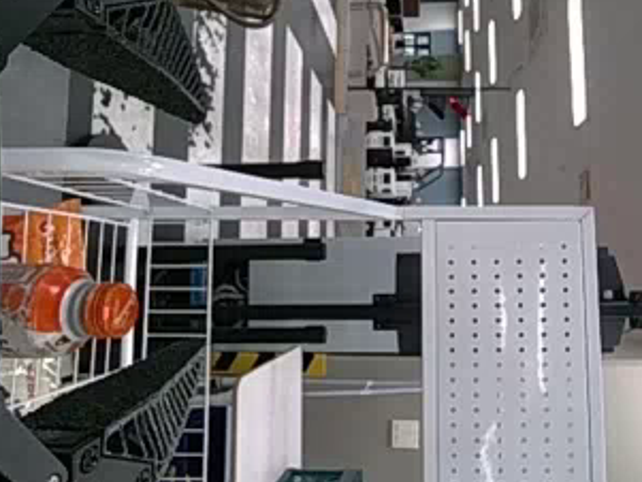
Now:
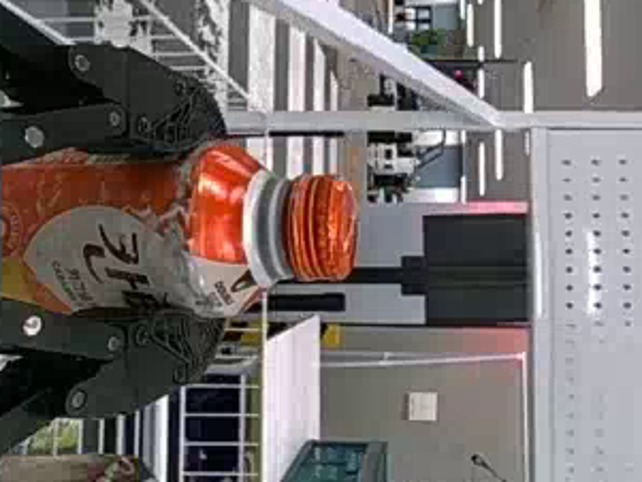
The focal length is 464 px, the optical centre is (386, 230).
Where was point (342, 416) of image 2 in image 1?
[326, 444]
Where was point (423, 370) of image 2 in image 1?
[404, 398]
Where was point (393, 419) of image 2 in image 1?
[377, 446]
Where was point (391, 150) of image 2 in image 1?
[389, 174]
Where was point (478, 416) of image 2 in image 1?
hidden
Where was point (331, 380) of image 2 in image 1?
[313, 409]
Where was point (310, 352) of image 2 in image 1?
[291, 383]
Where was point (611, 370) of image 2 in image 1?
[486, 419]
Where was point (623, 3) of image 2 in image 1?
[604, 38]
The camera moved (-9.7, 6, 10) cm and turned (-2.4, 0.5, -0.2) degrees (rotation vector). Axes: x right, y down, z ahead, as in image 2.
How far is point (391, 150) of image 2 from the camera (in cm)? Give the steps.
In image 1: (389, 174)
Lens distortion: small
With the camera's turn undone = (389, 174) rotated by (2.4, -0.5, 0.2) degrees = (385, 154)
Disparity in x = 385 − 391 = -6 px, too small to triangulate
Estimated depth ≈ 772.0 cm
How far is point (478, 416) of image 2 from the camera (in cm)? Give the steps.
In image 1: hidden, so can't triangulate
Estimated depth ≈ 198.0 cm
